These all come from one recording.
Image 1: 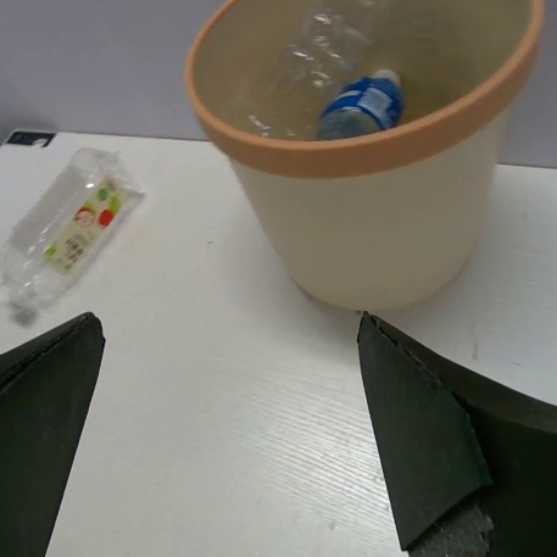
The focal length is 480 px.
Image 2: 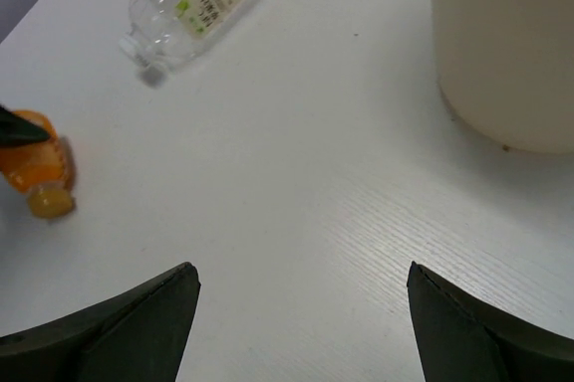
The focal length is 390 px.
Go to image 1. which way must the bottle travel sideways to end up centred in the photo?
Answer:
Left
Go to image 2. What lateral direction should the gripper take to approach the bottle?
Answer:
Left
